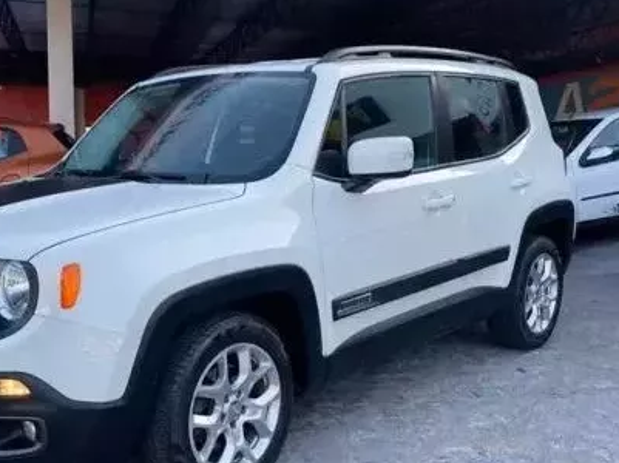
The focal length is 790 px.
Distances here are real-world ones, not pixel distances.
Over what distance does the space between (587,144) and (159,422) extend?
7.98m

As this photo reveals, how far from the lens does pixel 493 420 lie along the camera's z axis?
418 cm

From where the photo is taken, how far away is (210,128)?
147 inches

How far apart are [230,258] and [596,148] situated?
25.3 feet

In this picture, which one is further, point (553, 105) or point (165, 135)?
point (553, 105)

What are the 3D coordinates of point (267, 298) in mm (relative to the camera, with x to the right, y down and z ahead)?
(-174, 280, 3295)

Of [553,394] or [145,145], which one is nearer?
[145,145]

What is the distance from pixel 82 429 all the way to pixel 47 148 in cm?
633

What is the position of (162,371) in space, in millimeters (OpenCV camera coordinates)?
(-530, 506, 2814)

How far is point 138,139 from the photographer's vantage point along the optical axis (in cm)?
393

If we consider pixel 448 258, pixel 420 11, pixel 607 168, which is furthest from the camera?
pixel 420 11

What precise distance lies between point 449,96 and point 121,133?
1831 mm

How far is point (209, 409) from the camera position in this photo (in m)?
3.04

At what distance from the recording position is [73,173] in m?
3.90

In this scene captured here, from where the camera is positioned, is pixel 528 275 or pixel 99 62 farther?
pixel 99 62

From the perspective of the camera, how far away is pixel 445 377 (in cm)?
484

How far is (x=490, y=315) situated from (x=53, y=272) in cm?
326

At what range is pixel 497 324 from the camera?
528 cm

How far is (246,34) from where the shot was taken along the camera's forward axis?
20.6m

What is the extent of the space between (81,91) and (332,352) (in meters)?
25.7

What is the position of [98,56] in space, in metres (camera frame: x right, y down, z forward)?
(-6.39, -5.30, 23.80)

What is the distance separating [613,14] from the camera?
60.9 ft

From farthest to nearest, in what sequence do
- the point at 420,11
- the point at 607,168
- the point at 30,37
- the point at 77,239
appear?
the point at 30,37 > the point at 420,11 > the point at 607,168 > the point at 77,239
